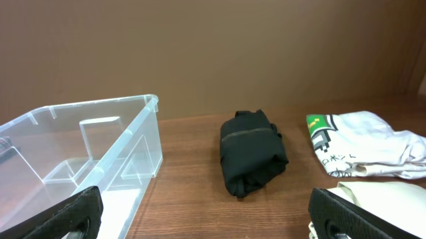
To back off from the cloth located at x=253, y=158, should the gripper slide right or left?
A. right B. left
B

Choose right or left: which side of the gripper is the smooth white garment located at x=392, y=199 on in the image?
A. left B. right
B

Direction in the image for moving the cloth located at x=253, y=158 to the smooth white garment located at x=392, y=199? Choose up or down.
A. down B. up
A

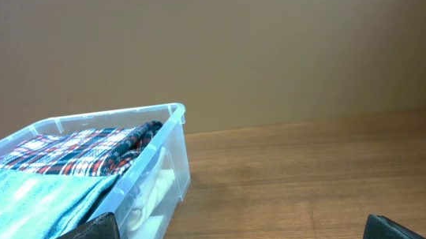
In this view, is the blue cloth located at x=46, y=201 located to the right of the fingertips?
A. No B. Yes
A

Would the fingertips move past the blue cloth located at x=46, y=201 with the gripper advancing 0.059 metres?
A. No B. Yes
A

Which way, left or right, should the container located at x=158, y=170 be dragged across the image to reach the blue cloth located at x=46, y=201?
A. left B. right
A

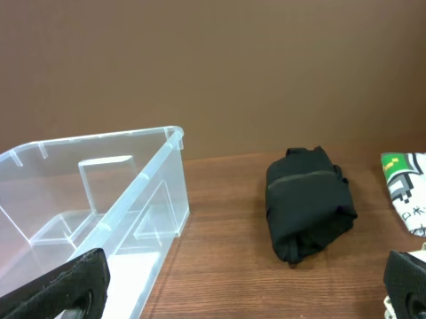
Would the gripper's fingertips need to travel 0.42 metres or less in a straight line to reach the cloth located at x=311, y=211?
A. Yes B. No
A

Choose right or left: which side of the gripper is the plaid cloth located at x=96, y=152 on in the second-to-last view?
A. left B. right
A

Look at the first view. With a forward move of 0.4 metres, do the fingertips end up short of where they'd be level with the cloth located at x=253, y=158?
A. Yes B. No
B

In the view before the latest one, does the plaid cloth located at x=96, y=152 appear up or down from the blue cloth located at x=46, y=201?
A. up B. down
A

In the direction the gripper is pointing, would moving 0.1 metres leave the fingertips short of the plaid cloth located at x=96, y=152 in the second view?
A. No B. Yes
B

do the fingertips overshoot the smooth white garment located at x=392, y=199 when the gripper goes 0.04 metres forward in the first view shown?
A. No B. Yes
A

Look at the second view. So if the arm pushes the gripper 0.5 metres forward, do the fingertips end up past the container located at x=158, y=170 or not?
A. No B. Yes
B

